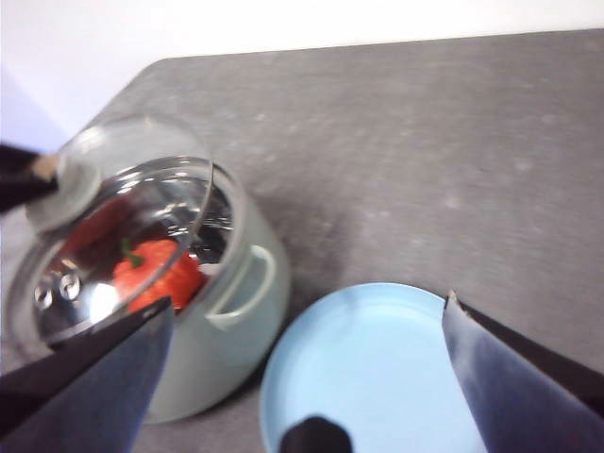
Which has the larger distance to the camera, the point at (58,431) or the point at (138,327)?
The point at (138,327)
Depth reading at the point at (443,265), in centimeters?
43.0 centimeters
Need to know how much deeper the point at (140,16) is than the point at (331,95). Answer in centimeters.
25.1 centimeters
